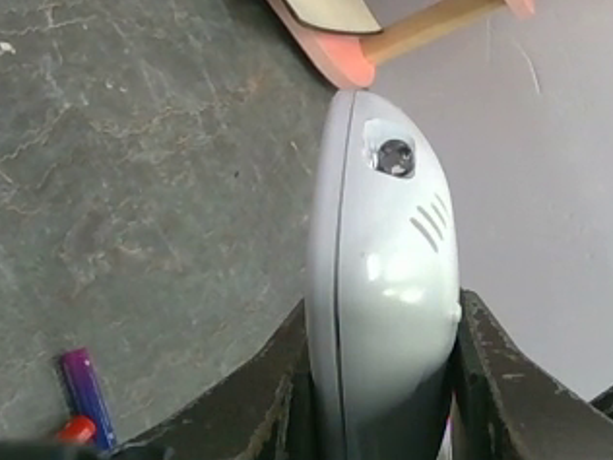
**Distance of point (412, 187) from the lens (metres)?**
about 0.099 metres

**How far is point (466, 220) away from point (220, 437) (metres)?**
about 0.742 metres

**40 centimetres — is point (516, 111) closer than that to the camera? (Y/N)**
N

